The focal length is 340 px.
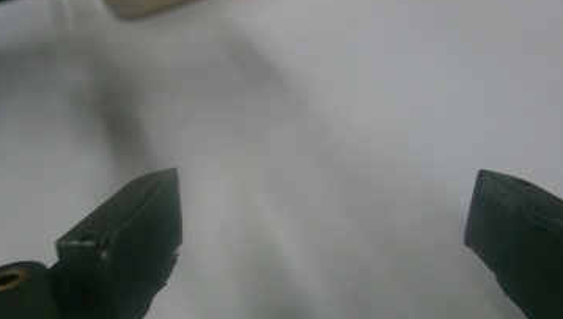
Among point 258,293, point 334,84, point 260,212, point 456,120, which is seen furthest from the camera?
point 334,84

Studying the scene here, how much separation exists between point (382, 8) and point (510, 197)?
23.2cm

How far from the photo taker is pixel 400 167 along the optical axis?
16.6 centimetres

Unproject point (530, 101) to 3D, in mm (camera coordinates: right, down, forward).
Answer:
(136, -32, 183)

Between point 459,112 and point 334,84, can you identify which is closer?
point 459,112

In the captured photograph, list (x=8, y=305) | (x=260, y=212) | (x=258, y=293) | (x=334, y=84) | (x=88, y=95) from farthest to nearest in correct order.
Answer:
(x=88, y=95) → (x=334, y=84) → (x=260, y=212) → (x=258, y=293) → (x=8, y=305)

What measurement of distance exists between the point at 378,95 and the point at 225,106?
0.305ft

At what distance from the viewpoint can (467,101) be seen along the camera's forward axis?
189 millimetres

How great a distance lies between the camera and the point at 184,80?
23.8 cm

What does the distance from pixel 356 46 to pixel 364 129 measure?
0.269ft

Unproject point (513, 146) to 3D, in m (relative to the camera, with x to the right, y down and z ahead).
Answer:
(0.114, -0.006, 0.165)

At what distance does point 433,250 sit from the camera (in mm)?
137

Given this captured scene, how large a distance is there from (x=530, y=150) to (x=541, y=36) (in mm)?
106

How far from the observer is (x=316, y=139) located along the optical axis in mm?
186

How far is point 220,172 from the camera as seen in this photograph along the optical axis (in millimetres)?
180

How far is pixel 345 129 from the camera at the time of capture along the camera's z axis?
188mm

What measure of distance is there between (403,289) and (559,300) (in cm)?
6.9

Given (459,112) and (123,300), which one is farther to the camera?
(459,112)

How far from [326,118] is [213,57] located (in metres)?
0.108

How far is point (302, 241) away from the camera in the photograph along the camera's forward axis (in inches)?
5.82

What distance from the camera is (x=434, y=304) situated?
0.124 meters

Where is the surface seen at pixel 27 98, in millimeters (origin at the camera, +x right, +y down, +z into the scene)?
(-184, -44, 251)

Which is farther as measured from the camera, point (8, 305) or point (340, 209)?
point (340, 209)
